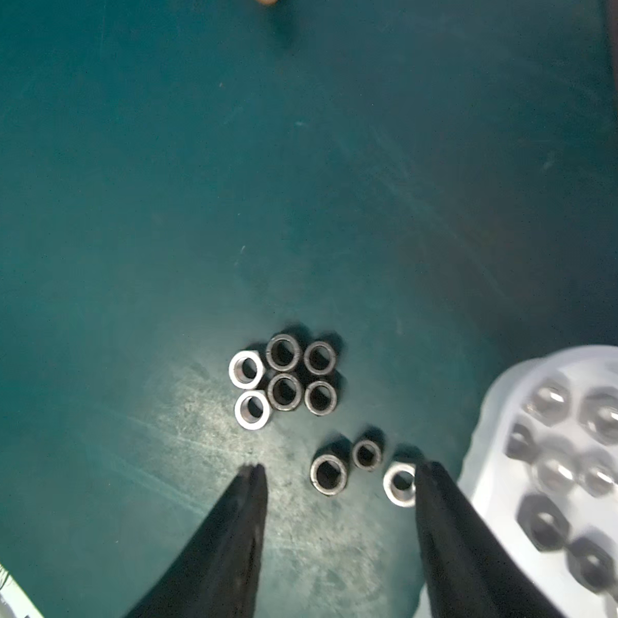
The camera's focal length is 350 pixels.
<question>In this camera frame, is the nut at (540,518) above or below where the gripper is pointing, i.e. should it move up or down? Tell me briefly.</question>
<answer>Down, in the image.</answer>
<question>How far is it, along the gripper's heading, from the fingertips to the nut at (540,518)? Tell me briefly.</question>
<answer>7.1 centimeters or so.</answer>
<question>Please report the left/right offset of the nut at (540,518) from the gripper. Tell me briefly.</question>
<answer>12.6 centimeters right, roughly.</answer>
